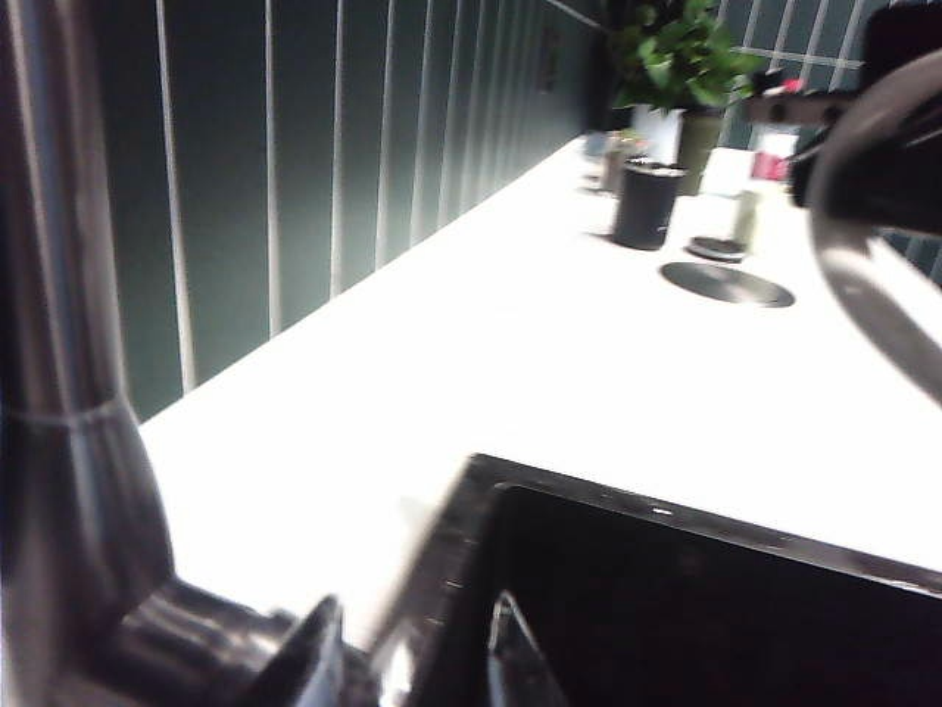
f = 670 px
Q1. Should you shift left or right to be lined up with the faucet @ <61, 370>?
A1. left

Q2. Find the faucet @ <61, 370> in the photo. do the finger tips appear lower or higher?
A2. lower

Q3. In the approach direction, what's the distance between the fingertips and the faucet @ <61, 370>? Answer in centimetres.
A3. about 5.4 cm

